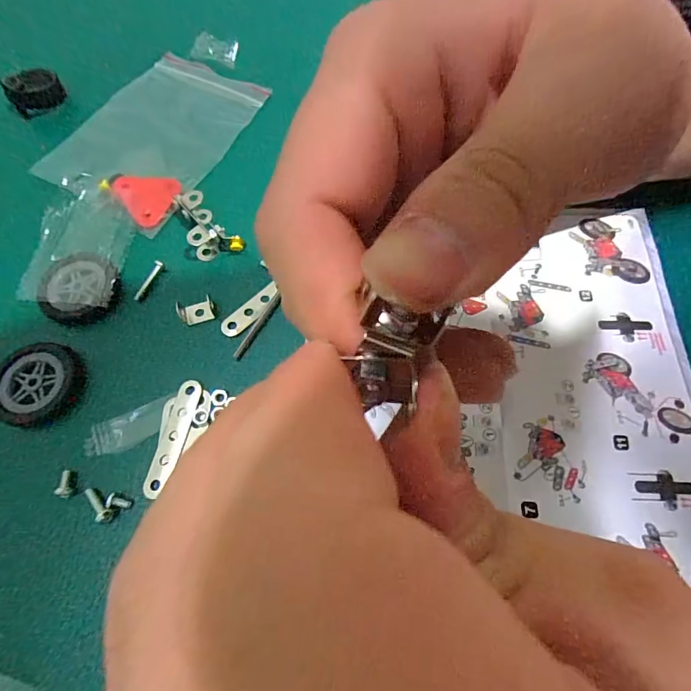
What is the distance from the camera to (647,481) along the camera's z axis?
163 mm

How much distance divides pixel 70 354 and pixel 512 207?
0.640 feet

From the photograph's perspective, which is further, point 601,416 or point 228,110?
point 228,110

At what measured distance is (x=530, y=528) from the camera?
0.238ft

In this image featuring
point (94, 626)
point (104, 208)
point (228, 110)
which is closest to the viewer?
point (94, 626)

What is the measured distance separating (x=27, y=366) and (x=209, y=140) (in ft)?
0.511

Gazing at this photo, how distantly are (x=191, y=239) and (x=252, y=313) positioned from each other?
4.6cm

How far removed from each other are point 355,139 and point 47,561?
0.194m

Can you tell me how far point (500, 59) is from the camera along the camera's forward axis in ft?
0.273

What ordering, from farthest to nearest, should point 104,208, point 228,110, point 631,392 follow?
point 228,110, point 104,208, point 631,392

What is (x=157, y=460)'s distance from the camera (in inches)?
6.68

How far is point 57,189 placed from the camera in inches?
8.55

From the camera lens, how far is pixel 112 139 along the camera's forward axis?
0.231m

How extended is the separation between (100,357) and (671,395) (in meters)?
0.252

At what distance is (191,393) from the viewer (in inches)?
7.13

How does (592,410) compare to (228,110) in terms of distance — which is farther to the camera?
(228,110)

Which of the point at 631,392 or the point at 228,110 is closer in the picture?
the point at 631,392

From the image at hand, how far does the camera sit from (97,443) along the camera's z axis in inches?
6.82

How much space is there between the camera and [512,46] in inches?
3.25

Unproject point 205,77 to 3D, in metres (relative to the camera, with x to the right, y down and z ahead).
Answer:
(-0.088, -0.167, 0.258)

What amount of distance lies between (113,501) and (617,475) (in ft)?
0.654

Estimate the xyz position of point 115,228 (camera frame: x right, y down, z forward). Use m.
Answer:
(-0.118, -0.060, 0.212)

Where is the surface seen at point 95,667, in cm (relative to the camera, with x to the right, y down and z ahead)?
(-9.0, 11.6, 14.9)
